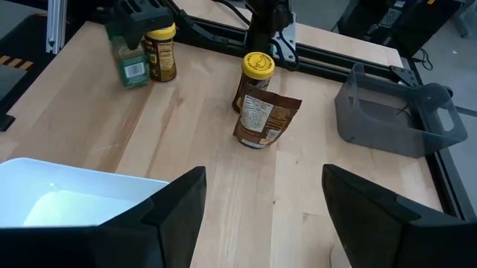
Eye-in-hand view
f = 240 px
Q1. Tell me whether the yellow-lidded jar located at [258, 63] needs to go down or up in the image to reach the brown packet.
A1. Down.

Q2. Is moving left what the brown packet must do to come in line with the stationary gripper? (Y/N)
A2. Y.

